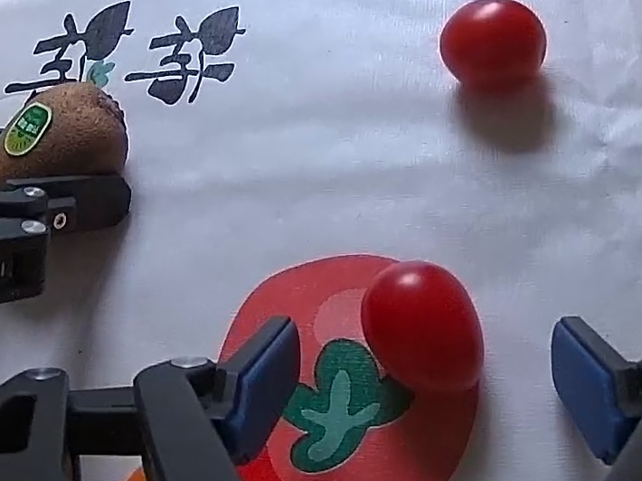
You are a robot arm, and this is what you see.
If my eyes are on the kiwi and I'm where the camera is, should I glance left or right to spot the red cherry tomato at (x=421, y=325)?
Right.
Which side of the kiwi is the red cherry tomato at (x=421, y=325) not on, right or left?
Left.
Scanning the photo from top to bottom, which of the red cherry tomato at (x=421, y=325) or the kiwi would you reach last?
The red cherry tomato.
